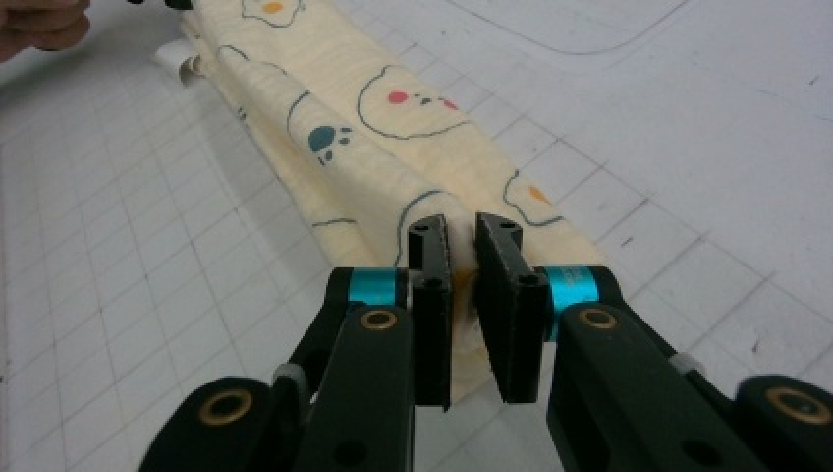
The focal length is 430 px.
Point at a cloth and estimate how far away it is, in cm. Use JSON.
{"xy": [384, 158], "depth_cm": 13.8}
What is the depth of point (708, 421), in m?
0.048
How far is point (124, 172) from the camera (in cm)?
23.1
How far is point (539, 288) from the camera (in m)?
0.075
